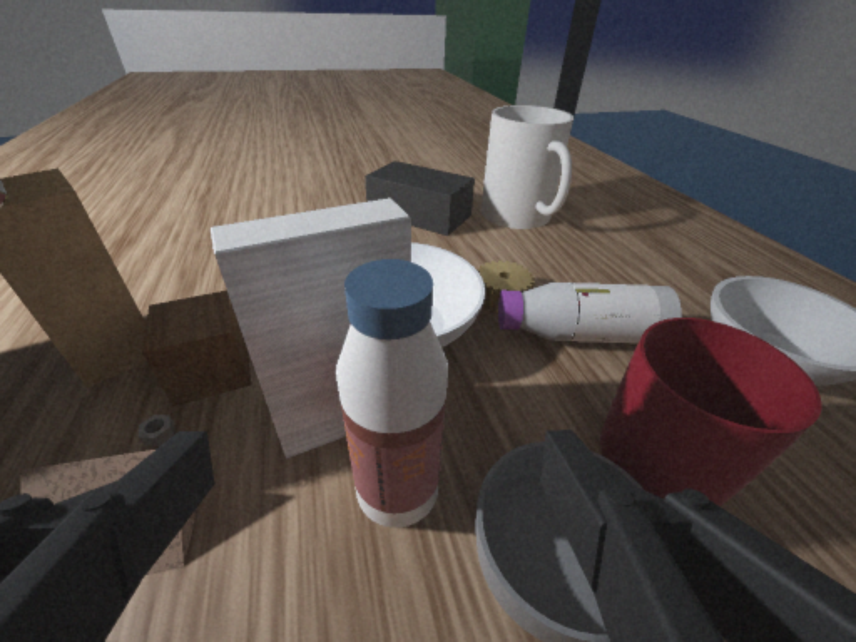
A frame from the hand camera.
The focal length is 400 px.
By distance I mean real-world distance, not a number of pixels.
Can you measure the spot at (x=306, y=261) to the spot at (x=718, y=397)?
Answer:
23.9 centimetres
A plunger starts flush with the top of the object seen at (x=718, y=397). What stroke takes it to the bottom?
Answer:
7.1 centimetres
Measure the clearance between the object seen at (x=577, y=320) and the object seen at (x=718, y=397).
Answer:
5.0 centimetres
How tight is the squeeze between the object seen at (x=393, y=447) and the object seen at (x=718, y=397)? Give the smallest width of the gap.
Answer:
9.7 centimetres
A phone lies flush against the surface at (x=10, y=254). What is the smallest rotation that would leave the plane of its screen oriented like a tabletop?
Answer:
90°
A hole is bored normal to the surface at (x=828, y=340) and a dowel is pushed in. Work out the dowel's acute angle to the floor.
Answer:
34°
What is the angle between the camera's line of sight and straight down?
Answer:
51°
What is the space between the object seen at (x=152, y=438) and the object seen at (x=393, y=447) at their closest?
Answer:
11.6 centimetres
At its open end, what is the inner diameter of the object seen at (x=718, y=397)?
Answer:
7.1 centimetres
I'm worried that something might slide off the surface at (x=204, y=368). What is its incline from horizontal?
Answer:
90°
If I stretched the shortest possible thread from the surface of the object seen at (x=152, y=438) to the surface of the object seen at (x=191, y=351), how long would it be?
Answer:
1.3 centimetres
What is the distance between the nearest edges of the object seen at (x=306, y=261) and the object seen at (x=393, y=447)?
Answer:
1.9 centimetres
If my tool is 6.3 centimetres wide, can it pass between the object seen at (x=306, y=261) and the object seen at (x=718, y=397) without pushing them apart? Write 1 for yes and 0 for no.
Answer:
1
